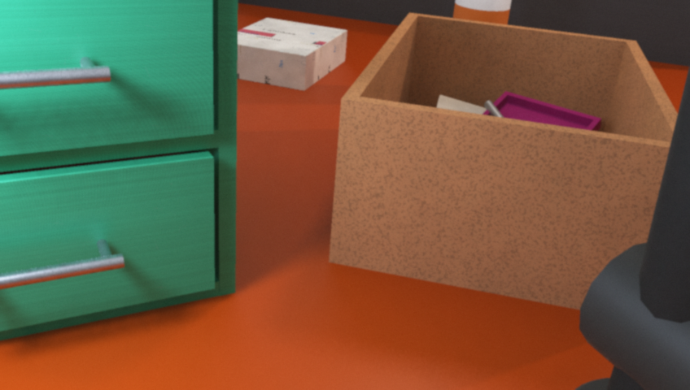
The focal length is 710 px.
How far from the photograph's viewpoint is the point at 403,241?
67.7cm

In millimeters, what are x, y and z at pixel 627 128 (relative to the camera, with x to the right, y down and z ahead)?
(323, -76, 815)

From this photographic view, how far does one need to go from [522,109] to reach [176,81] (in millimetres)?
543

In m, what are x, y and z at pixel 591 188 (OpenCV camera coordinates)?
(0.212, -0.006, 0.612)

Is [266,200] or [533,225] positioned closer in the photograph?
[533,225]

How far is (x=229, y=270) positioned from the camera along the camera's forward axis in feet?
2.080

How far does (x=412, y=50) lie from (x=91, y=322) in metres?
0.571

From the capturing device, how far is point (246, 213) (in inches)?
30.90

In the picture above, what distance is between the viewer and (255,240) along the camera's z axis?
73.3 cm

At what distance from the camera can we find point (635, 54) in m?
0.865

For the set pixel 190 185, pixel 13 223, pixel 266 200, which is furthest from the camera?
pixel 266 200

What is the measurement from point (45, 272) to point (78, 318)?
93 mm

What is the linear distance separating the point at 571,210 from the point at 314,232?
26.7 centimetres

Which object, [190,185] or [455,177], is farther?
[455,177]

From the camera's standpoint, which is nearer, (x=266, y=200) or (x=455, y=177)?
(x=455, y=177)

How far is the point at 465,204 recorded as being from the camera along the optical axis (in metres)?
0.646

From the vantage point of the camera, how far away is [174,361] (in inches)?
21.98

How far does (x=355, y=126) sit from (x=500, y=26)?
402 millimetres

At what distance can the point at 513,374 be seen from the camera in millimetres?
575

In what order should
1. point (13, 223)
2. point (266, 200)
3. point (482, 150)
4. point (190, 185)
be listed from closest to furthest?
point (13, 223), point (190, 185), point (482, 150), point (266, 200)

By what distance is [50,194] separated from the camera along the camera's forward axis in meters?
0.520

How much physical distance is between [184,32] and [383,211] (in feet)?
0.837

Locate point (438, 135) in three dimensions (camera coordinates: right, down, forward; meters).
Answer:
(0.082, -0.052, 0.625)
